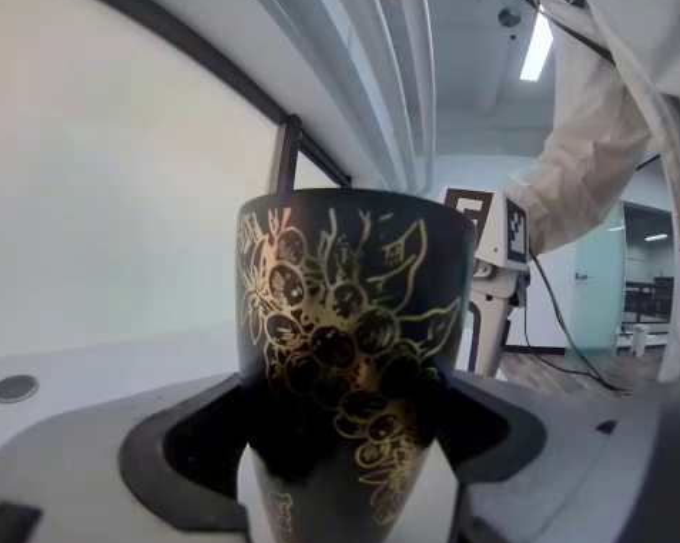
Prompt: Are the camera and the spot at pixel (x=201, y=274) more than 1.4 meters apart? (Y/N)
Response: N

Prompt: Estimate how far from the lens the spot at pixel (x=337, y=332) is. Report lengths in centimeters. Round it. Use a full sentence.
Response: Measured from the camera, the spot at pixel (x=337, y=332) is 7 centimeters away.

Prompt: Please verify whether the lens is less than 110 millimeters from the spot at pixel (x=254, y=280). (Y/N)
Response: Y

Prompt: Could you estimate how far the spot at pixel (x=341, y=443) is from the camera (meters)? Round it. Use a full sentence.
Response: The spot at pixel (x=341, y=443) appears at a camera distance of 0.07 meters.

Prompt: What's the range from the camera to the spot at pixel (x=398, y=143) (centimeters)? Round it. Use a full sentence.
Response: The spot at pixel (x=398, y=143) has a depth from the camera of 190 centimeters.

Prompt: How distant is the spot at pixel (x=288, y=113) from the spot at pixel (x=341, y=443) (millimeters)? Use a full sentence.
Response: The spot at pixel (x=341, y=443) and the spot at pixel (x=288, y=113) sit about 1595 millimeters from each other.

